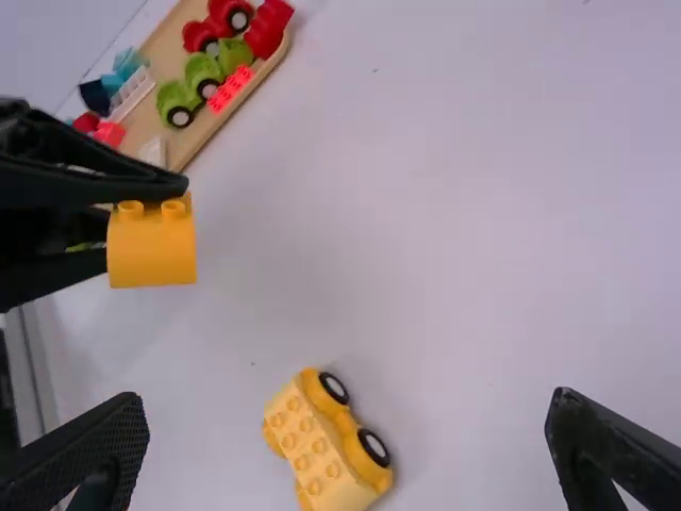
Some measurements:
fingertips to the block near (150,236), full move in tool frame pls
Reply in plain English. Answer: Seen from the gripper's frame, the fingertips reach the block near (150,236) by moving 76 mm to the left, 10 mm up and 80 mm forward.
